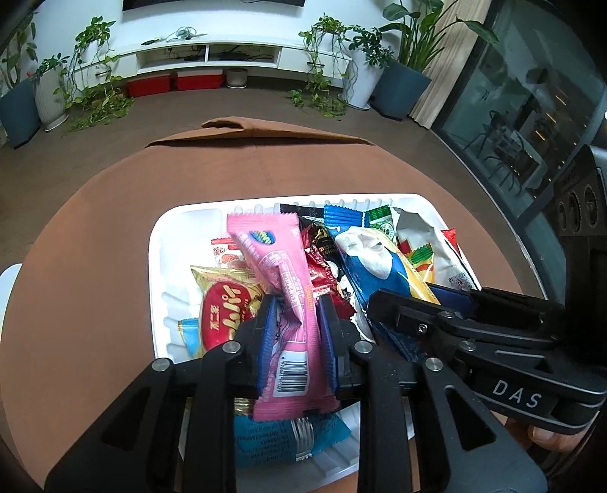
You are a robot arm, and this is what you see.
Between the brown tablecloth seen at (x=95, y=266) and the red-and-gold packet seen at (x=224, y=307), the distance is 0.12 m.
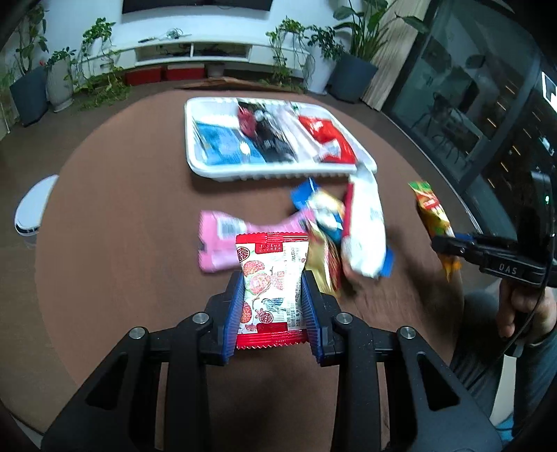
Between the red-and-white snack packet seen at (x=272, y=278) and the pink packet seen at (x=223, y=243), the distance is 0.07 m.
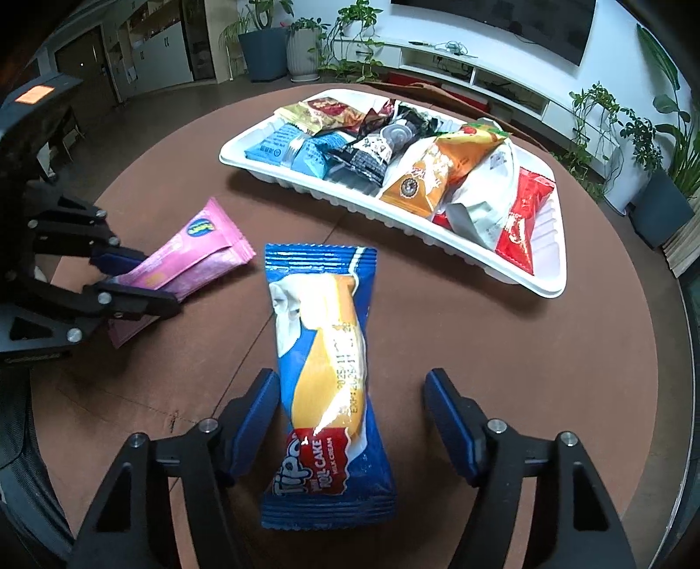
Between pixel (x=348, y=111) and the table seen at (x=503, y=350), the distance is 0.23 m.
